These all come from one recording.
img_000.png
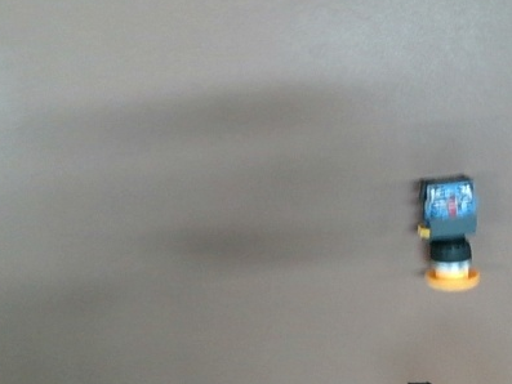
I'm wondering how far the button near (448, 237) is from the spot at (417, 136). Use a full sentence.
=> The 3D distance between the spot at (417, 136) and the button near (448, 237) comes to 7.8 centimeters.
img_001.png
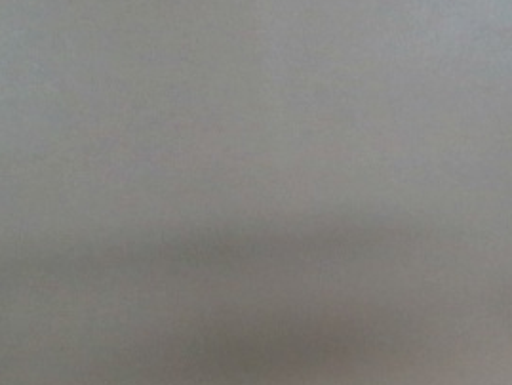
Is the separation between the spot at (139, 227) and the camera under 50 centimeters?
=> nope
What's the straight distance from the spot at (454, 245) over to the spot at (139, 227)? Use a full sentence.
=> The segment joining the spot at (454, 245) and the spot at (139, 227) has a length of 28.6 centimeters.
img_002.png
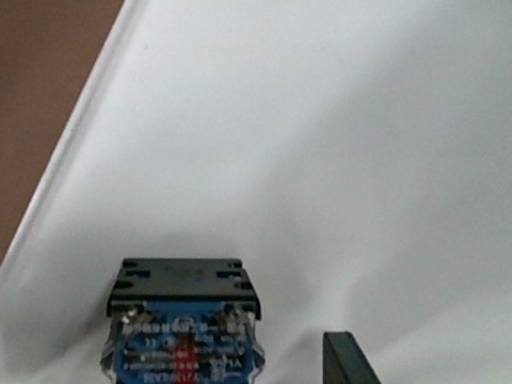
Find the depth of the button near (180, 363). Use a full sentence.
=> The distance between the camera and the button near (180, 363) comes out to 13.4 centimeters.
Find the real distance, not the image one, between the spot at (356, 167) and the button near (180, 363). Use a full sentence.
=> The direct distance between the spot at (356, 167) and the button near (180, 363) works out to 7.1 centimeters.
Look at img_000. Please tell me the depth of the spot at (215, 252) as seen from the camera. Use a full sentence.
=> The picture puts the spot at (215, 252) at a depth of 39.8 centimeters.
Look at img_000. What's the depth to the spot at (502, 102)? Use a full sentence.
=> The distance between the camera and the spot at (502, 102) comes out to 34.3 centimeters.
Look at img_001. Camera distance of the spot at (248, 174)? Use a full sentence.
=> The spot at (248, 174) appears at a camera distance of 67.3 centimeters.
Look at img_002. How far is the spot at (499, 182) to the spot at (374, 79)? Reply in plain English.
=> Straight-line distance, the spot at (499, 182) to the spot at (374, 79): 4.8 centimeters.
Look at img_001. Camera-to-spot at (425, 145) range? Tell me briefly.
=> The depth at the spot at (425, 145) is 63.3 centimeters.
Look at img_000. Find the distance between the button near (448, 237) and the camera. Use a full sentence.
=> The distance between the lens and the button near (448, 237) is 35.4 centimeters.
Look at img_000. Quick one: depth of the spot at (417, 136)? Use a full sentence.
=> The range from the camera to the spot at (417, 136) is 35.7 centimeters.
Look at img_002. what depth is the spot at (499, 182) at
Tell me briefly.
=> The depth at the spot at (499, 182) is 16.8 centimeters.
